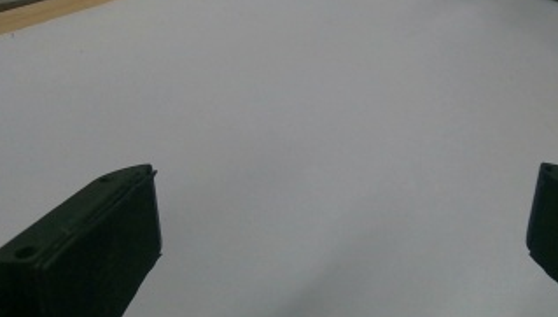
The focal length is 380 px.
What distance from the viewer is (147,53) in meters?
0.291

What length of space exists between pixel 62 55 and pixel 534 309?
334 millimetres

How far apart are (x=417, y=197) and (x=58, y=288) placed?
166 millimetres

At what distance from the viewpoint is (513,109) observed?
9.16 inches

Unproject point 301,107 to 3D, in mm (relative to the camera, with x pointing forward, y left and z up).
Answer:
(242, -15, 32)

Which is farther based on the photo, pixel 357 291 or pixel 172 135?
pixel 172 135

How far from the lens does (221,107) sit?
245 mm

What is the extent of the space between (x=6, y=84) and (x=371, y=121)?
0.814ft

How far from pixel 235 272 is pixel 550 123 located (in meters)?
0.207

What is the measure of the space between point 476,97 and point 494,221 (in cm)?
9.9

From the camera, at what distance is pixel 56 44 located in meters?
0.303

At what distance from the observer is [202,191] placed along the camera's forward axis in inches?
7.84

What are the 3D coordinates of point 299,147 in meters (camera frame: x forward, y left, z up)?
(0.218, -0.012, 0.006)

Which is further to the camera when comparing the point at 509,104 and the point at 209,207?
the point at 509,104

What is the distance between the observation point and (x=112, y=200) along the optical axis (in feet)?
0.252

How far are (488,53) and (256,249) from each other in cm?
23.3

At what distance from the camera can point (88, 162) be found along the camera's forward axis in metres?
0.217

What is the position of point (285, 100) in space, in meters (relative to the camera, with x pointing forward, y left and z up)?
(0.248, -0.005, 0.038)

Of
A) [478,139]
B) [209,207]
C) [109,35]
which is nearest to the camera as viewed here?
[209,207]

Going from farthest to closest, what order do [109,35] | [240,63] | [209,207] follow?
[109,35], [240,63], [209,207]

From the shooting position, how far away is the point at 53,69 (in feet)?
0.923

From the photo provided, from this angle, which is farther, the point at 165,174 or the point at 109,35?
the point at 109,35

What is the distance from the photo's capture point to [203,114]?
0.241 metres
